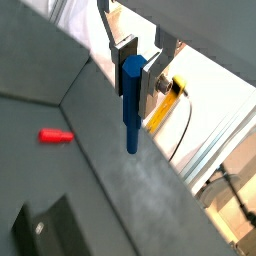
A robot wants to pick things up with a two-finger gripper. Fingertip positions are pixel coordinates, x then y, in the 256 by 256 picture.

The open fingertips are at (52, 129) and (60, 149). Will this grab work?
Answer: Yes

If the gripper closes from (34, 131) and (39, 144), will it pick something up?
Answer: No

